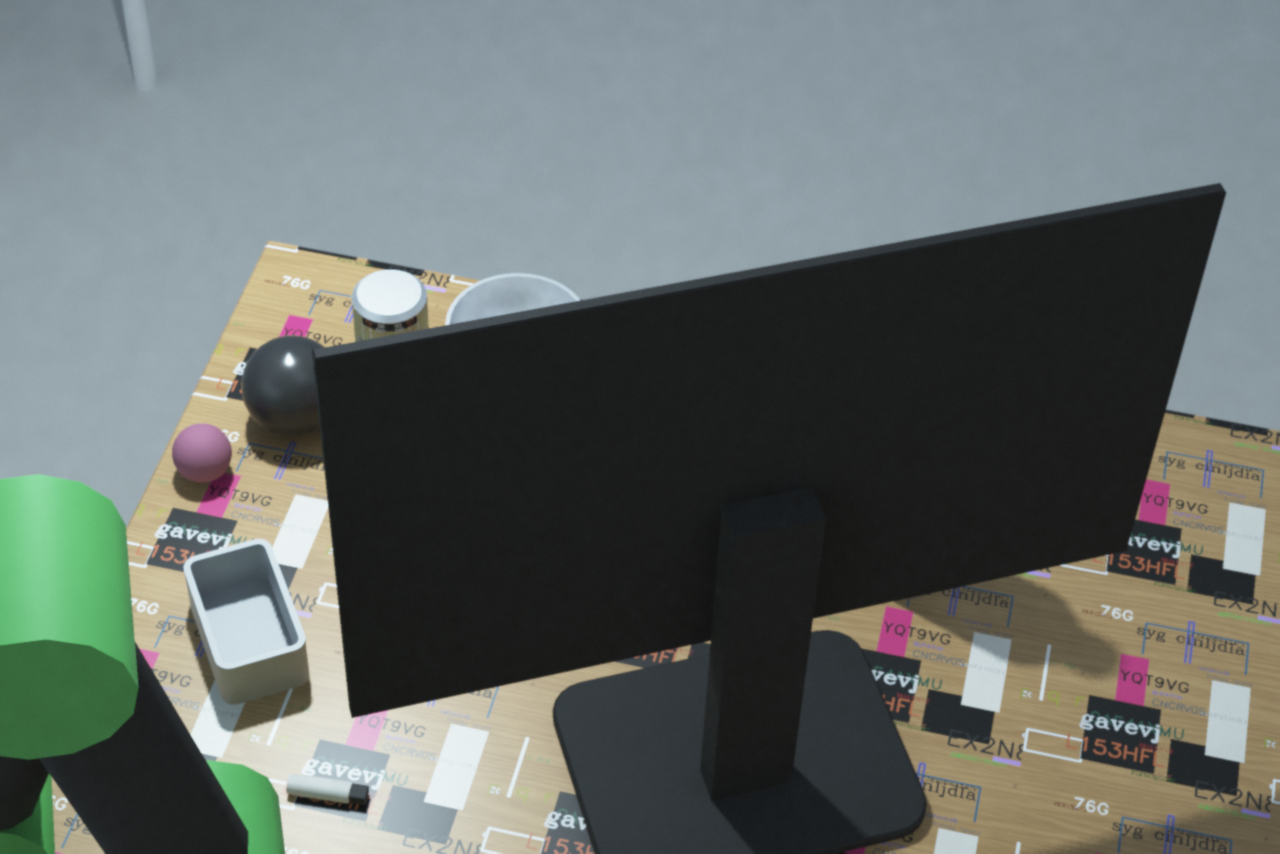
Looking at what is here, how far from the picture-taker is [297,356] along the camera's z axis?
1.759 meters

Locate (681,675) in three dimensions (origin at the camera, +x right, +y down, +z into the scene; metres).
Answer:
(0.028, 0.169, 1.657)

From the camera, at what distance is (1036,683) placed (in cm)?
167.4

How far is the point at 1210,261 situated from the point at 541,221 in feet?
2.715

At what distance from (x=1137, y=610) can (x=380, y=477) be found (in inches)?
25.48

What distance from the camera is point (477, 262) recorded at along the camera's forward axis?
2.976 m

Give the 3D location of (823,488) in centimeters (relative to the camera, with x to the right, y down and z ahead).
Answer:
(10.7, 3.6, 142.4)

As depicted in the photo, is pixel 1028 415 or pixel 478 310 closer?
pixel 1028 415

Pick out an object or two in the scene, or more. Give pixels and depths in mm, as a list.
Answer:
- plug (327, 789): 1588 mm

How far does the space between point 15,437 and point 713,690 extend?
1463 mm

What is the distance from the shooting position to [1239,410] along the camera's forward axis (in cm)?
284.7

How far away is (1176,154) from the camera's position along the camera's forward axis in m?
3.145

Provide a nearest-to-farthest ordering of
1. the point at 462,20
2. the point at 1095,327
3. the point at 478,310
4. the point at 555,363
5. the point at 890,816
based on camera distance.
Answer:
the point at 555,363, the point at 1095,327, the point at 890,816, the point at 478,310, the point at 462,20

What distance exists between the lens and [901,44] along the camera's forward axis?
327.8 cm

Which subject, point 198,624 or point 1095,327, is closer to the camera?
point 1095,327

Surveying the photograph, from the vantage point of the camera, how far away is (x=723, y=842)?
1570 mm

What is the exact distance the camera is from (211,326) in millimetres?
2891

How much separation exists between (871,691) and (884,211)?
1482mm
